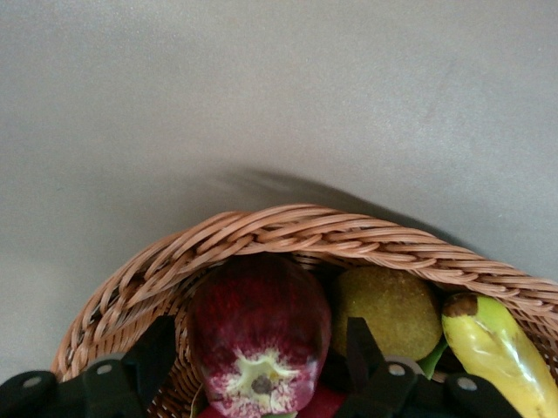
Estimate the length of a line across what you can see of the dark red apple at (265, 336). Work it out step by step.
Real span: about 6.4 cm
Opposite edges: (188, 336), (330, 336)
Span in pixels = 330 - 188 = 142 px
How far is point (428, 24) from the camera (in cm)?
17.1
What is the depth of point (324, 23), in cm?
16.9
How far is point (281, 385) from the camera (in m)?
0.133
